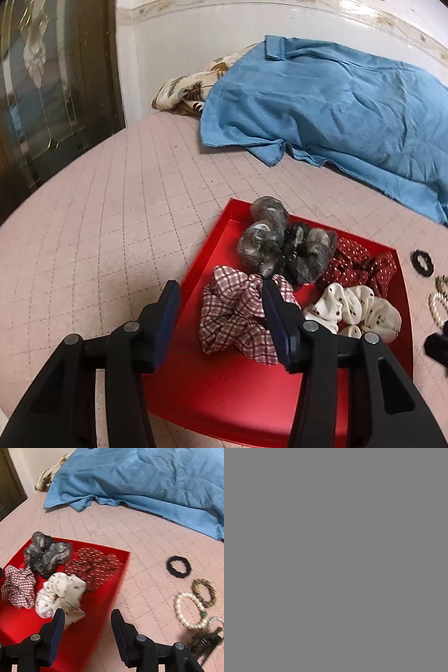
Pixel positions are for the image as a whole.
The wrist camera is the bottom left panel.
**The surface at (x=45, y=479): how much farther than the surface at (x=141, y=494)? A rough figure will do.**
111 millimetres

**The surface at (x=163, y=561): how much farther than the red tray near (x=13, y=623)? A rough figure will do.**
103 millimetres

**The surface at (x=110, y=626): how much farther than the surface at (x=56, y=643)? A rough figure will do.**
110 millimetres

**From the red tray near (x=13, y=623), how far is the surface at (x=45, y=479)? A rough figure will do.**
658 millimetres

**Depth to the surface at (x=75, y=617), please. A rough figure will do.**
159 millimetres

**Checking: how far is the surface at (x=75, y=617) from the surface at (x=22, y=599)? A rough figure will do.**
97 millimetres

